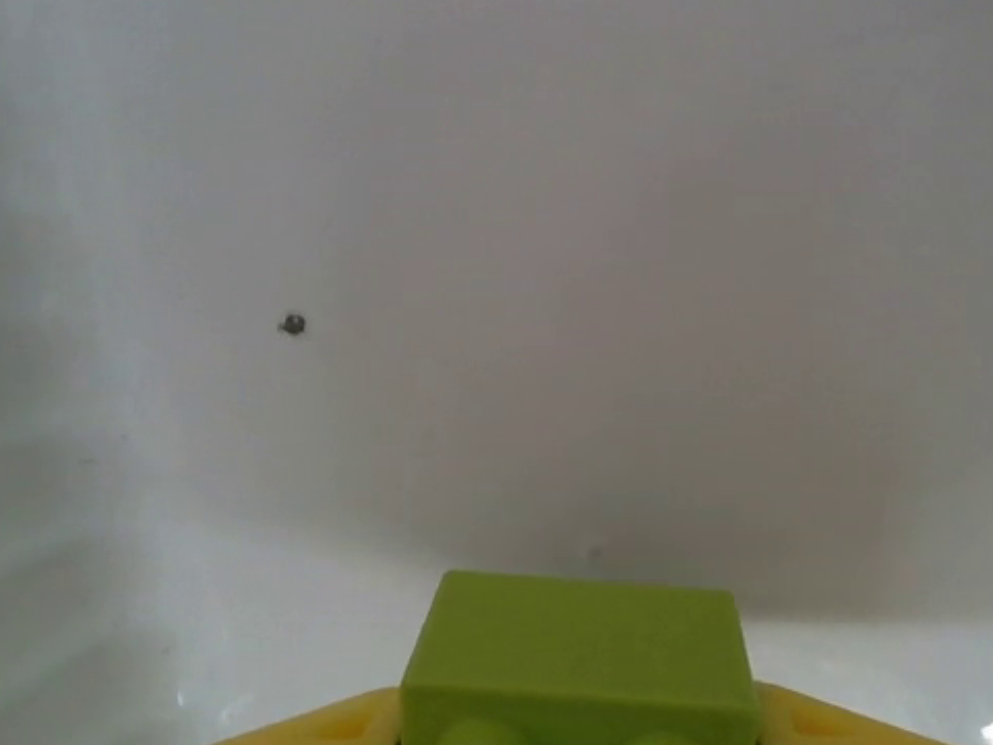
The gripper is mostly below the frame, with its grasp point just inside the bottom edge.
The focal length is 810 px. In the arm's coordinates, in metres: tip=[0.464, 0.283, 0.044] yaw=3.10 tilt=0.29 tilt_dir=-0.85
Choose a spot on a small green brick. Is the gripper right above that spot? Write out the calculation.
Small green brick: pixel (553, 692)
Where the gripper would land: (580, 721)
Offset right in the picture ≈ 0.002 m
Offset up in the picture ≈ 0.016 m
Picture right, in the arm's axes = (cos(yaw), sin(yaw)) = (cos(3.10), sin(3.10)) = (-0.999, 0.042)
Picture up, in the arm's axes = (-sin(yaw), cos(yaw)) = (-0.042, -0.999)
Move = offset right * picture right + offset up * picture up = 0.002 * (-0.999, 0.042) + 0.016 * (-0.042, -0.999) = (-0.003, -0.016) m
Goal = tip + move = (0.464, 0.283) + (-0.003, -0.016) = (0.461, 0.267) m
Distance to move = sqrt((-0.003)^2 + (-0.016)^2) = 0.016 m
Lined up (within 0.02 m)? 0.016 < 0.02, so yes
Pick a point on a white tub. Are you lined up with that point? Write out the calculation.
White tub: pixel (772, 263)
Where the gripper would land: (580, 721)
Offset right in the picture ≈ 0.020 m
Offset up in the picture ≈ 0.051 m
Picture right, in the arm's axes = (cos(yaw), sin(yaw)) = (cos(3.10), sin(3.10)) = (-0.999, 0.042)
Picture up, in the arm's axes = (-sin(yaw), cos(yaw)) = (-0.042, -0.999)
Move = offset right * picture right + offset up * picture up = 0.020 * (-0.999, 0.042) + 0.051 * (-0.042, -0.999) = (-0.022, -0.050) m
Goal = tip + move = (0.464, 0.283) + (-0.022, -0.050) = (0.442, 0.233) m
Distance to move = sqrt((-0.022)^2 + (-0.050)^2) = 0.055 m
Lined up (within 0.02 m)? 0.055 >= 0.02, so no
